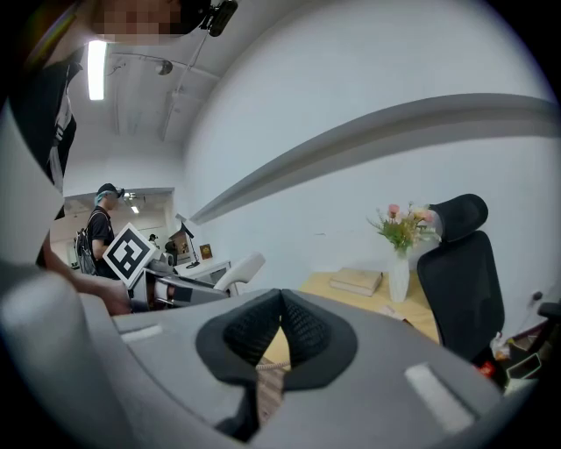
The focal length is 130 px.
**Is point x=159, y=210 in front of point x=252, y=168, as seen from the camera?**
no

**For the log: distance between point x=266, y=283 and point x=170, y=163? Give it in metres. Leave out the unit.**
3.04

**Distance from camera to point x=266, y=283: does it exceed 0.6m?**
yes

**Depth to point x=170, y=163, please. Give it in metres. Leave out the unit.**
2.19

